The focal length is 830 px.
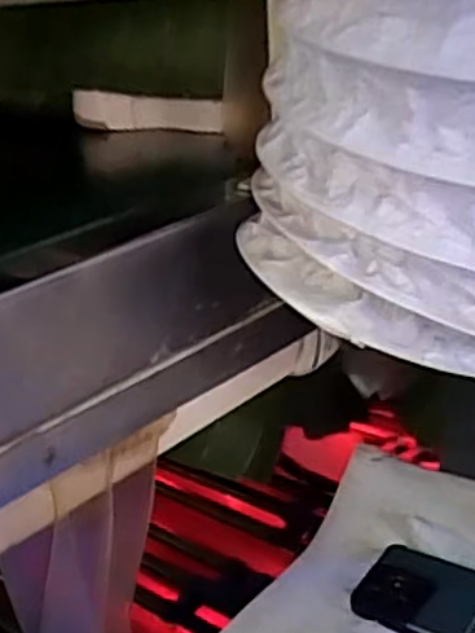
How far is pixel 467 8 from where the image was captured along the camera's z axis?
1.263ft

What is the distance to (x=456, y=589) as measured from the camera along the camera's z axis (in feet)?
2.087

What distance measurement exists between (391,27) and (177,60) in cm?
41.4

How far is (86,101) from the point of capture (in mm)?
806

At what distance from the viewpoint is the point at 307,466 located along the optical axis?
0.856m

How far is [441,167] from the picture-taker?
406 millimetres

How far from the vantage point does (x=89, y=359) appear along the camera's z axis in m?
0.567

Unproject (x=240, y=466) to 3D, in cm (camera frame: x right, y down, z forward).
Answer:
(0.2, 15.9, 86.3)

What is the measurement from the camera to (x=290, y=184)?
0.466 metres

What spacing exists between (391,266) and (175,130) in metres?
0.392

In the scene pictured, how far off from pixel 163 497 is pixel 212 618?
187mm

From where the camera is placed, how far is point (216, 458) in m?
0.861

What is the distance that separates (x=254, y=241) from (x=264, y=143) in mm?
55

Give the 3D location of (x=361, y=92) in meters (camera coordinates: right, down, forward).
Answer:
(0.057, -0.102, 0.421)

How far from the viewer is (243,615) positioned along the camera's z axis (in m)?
0.639

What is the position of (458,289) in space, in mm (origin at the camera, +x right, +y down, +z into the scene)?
(113, -11, 448)
